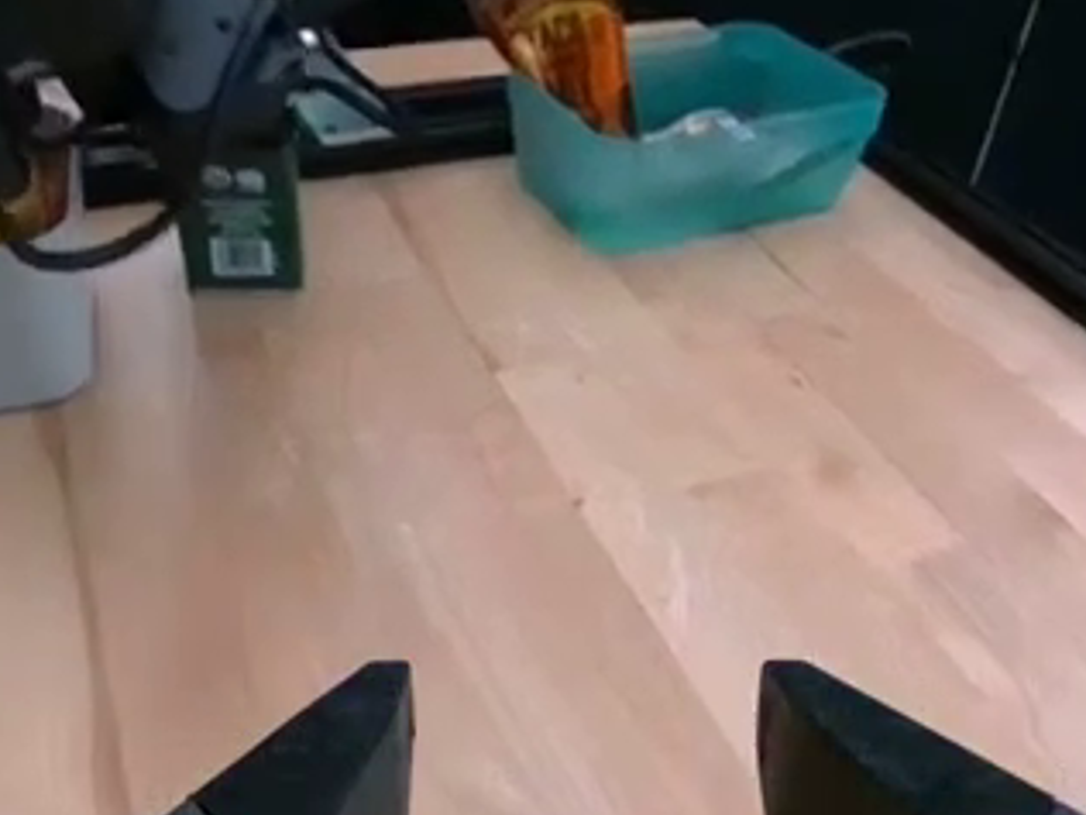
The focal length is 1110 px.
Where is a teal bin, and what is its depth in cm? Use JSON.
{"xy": [682, 187], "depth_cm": 58.7}
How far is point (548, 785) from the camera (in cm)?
34.9
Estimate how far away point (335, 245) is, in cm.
59.2
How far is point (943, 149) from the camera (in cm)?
154.4
